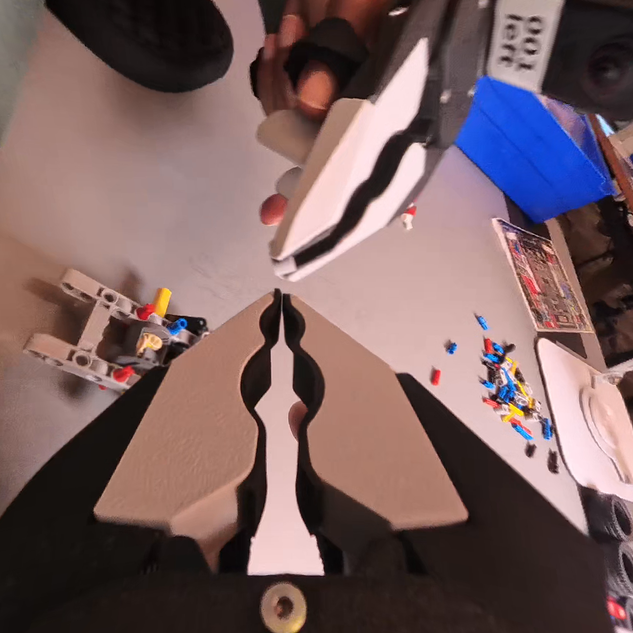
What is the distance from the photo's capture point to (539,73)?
0.655ft

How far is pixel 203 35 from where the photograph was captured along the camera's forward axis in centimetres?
28.8

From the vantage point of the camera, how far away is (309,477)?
0.073 meters

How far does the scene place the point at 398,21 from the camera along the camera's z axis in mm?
150

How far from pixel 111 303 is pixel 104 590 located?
14.4 cm

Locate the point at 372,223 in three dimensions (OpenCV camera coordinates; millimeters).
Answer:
(24, -41, 183)

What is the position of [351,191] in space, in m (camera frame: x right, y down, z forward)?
(0.012, -0.048, 0.156)

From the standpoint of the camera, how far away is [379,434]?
79 mm

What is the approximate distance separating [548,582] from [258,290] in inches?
8.45

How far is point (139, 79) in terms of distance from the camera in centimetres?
25.3

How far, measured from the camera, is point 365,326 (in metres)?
0.305

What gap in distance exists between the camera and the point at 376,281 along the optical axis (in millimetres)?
336

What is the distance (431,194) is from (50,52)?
0.377m

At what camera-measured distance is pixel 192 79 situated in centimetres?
27.5

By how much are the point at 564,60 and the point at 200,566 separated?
0.772 feet

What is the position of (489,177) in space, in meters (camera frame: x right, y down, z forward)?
(0.249, -0.202, 0.612)
